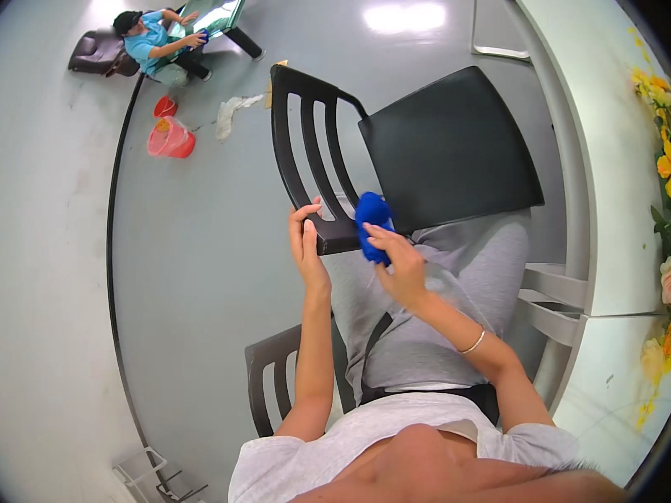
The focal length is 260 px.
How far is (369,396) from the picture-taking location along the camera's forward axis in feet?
1.329

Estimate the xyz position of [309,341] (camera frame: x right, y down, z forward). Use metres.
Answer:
(-0.039, 0.142, 0.390)

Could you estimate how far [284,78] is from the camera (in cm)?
39.4

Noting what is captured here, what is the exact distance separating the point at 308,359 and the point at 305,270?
14.9 cm

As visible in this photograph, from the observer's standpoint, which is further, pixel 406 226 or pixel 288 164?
pixel 406 226

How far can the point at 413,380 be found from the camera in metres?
0.403

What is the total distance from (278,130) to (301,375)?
42.5cm

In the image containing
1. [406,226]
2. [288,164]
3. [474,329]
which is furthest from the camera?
[406,226]

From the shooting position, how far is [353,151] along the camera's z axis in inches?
50.22

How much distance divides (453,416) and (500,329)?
0.300 meters

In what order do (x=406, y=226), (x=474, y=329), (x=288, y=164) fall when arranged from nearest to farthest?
(x=474, y=329), (x=288, y=164), (x=406, y=226)

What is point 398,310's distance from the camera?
0.540 metres

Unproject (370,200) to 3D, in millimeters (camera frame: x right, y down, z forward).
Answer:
(61, -88, 440)

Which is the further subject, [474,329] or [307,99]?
[307,99]

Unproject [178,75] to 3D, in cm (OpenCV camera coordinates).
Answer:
(-97.5, -114.3, 113.3)

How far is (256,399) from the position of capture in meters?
0.421

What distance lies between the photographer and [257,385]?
421 millimetres

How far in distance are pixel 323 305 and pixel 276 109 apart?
35.0cm

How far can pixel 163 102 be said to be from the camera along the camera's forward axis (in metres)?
1.323

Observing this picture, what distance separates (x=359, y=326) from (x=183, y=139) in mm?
1456

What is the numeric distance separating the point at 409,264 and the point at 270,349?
287mm

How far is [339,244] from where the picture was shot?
0.388 meters
